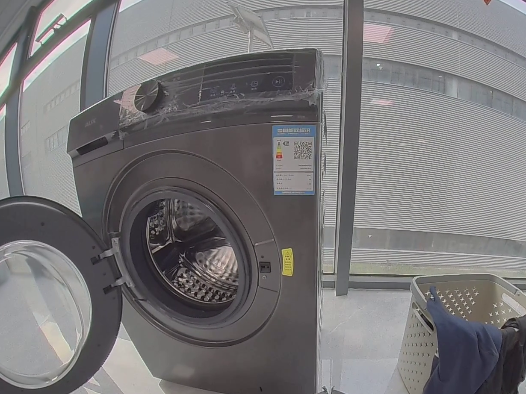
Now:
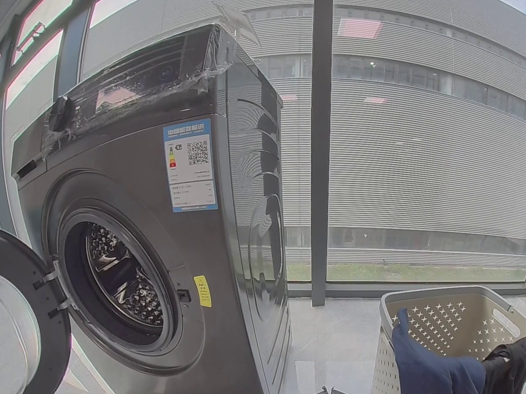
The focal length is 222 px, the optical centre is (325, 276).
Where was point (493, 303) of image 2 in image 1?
[502, 288]
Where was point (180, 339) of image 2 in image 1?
[248, 310]
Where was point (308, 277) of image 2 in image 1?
[331, 270]
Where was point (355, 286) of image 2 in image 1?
[374, 278]
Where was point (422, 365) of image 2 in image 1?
[454, 325]
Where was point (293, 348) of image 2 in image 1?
[323, 331]
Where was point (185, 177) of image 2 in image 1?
[289, 167]
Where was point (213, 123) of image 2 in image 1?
[317, 129]
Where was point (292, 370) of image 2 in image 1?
[324, 350]
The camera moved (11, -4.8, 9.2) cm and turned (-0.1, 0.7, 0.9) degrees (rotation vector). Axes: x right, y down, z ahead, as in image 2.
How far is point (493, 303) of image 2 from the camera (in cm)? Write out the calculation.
Same point in image 1: (502, 288)
Lens distortion: too large to triangulate
Depth by eye: about 55.4 cm
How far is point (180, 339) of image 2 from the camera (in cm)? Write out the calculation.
Same point in image 1: (248, 310)
Lens distortion: too large to triangulate
Depth by eye: about 37.0 cm
